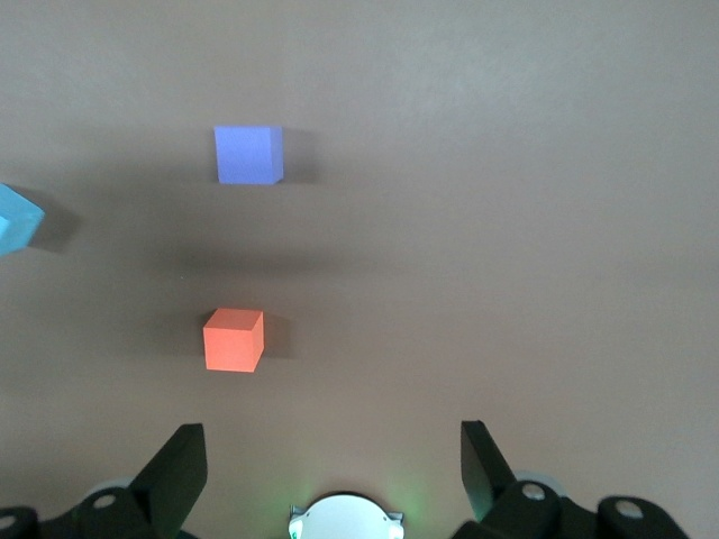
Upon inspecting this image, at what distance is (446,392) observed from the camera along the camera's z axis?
0.629 meters

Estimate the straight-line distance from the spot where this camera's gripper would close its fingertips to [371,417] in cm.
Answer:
51.1

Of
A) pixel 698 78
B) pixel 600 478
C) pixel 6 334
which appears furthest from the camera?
pixel 600 478

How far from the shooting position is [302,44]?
482 millimetres

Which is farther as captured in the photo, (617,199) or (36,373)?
(36,373)

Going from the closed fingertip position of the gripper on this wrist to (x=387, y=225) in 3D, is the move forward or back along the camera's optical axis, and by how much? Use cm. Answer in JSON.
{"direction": "forward", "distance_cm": 38.5}

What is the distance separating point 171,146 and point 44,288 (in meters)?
0.283

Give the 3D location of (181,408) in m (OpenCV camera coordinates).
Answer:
(-0.275, 0.208, 0.657)

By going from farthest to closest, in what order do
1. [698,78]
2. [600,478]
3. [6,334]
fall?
1. [600,478]
2. [6,334]
3. [698,78]

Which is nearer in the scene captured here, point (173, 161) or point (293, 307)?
point (173, 161)

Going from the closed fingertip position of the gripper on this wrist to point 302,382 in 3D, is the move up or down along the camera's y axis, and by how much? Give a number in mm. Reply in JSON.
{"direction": "down", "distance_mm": 102}

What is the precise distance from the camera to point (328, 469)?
687 mm

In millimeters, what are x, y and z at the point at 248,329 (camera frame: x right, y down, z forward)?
(-143, 73, 547)

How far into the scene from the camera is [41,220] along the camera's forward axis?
1.856 feet

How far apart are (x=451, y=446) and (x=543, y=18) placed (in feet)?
1.895

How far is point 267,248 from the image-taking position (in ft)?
1.856

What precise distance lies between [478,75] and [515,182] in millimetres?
131

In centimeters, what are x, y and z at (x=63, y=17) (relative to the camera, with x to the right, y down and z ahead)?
(-33.4, -28.4, 48.3)

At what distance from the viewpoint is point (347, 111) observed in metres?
0.505

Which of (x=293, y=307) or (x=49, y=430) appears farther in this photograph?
(x=49, y=430)

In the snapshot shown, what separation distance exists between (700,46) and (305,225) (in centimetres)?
48.3

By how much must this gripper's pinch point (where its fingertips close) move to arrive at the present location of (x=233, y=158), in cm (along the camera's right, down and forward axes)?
(-12.9, -18.1, 30.6)

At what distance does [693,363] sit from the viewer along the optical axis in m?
0.597

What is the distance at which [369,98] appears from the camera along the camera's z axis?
49.8 cm

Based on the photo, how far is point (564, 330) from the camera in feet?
1.928

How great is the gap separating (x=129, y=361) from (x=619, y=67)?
73.7cm

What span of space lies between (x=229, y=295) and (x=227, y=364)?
93 millimetres
